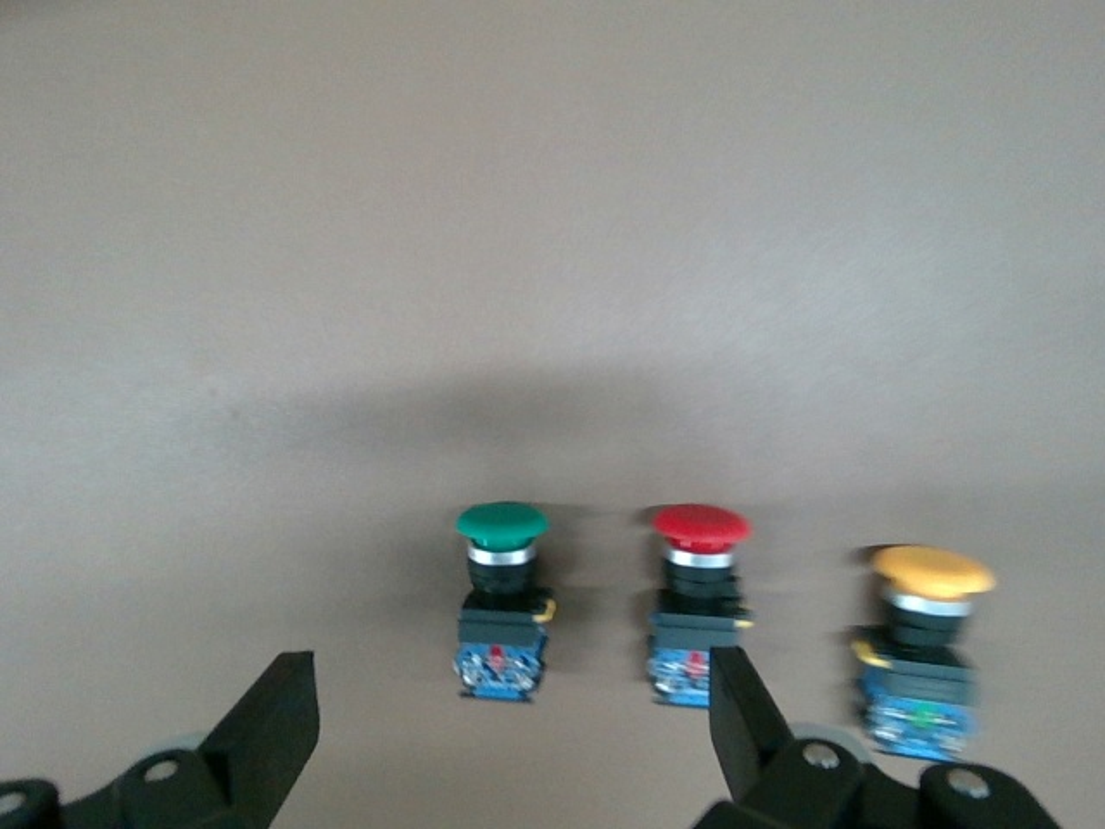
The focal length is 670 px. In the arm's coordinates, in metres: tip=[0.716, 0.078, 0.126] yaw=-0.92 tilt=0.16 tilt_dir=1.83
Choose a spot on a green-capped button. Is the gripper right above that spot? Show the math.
Green-capped button: at (505, 525)
Going straight down, the gripper lands at: (574, 537)
Offset right in the image: about -0.024 m
Offset up in the image: about 0.011 m
Image right, in the arm's axes = (cos(yaw), sin(yaw)) = (cos(-0.92), sin(-0.92)) = (0.606, -0.796)
Image up, in the arm's axes = (-sin(yaw), cos(yaw)) = (0.796, 0.606)
Move = offset right * image right + offset up * image up = -0.024 * (0.606, -0.796) + 0.011 * (0.796, 0.606) = (-0.006, 0.026) m
New position = tip + move = (0.716, 0.078) + (-0.006, 0.026) = (0.710, 0.104) m
Distance to move = sqrt((-0.006)^2 + 0.026^2) = 0.027 m
Lined up (within 0.02 m)? 0.027 >= 0.02, so no
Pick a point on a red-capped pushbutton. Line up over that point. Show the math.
Red-capped pushbutton: at (696, 527)
Going straight down, the gripper lands at: (574, 537)
Offset right in the image: about 0.051 m
Offset up in the image: about 0.011 m
Image right, in the arm's axes = (cos(yaw), sin(yaw)) = (cos(-0.92), sin(-0.92)) = (0.606, -0.796)
Image up, in the arm's axes = (-sin(yaw), cos(yaw)) = (0.796, 0.606)
Move = offset right * image right + offset up * image up = 0.051 * (0.606, -0.796) + 0.011 * (0.796, 0.606) = (0.040, -0.034) m
New position = tip + move = (0.716, 0.078) + (0.040, -0.034) = (0.756, 0.044) m
Distance to move = sqrt(0.040^2 + (-0.034)^2) = 0.052 m
Lined up to begin with (within 0.02 m)? 0.052 >= 0.02, so no
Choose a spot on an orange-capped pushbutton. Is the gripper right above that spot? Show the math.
Orange-capped pushbutton: at (934, 574)
Going straight down, the gripper lands at: (574, 537)
Offset right in the image: about 0.140 m
Offset up in the image: about -0.006 m
Image right, in the arm's axes = (cos(yaw), sin(yaw)) = (cos(-0.92), sin(-0.92)) = (0.606, -0.796)
Image up, in the arm's axes = (-sin(yaw), cos(yaw)) = (0.796, 0.606)
Move = offset right * image right + offset up * image up = 0.140 * (0.606, -0.796) + (-0.006) * (0.796, 0.606) = (0.080, -0.115) m
New position = tip + move = (0.716, 0.078) + (0.080, -0.115) = (0.796, -0.037) m
Distance to move = sqrt(0.080^2 + (-0.115)^2) = 0.140 m
Lined up (within 0.02 m)? 0.140 >= 0.02, so no
